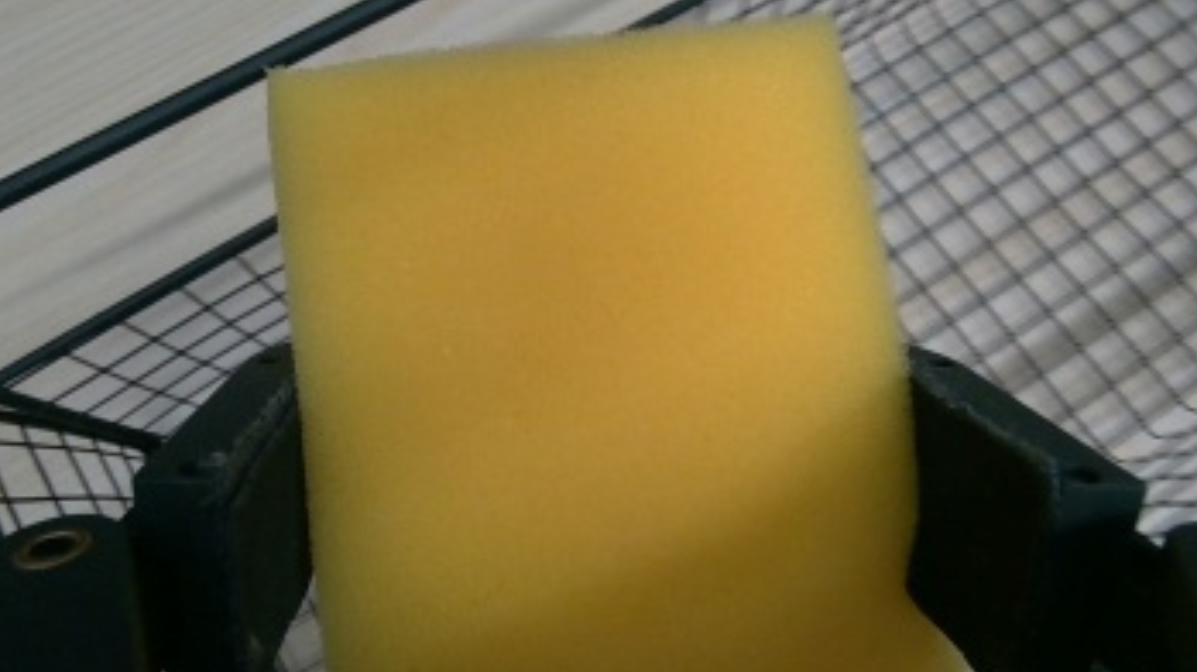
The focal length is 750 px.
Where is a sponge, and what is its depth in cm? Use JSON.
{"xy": [605, 409], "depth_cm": 7.8}
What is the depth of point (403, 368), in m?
0.078
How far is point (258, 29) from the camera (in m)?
0.253
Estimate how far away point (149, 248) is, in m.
0.235
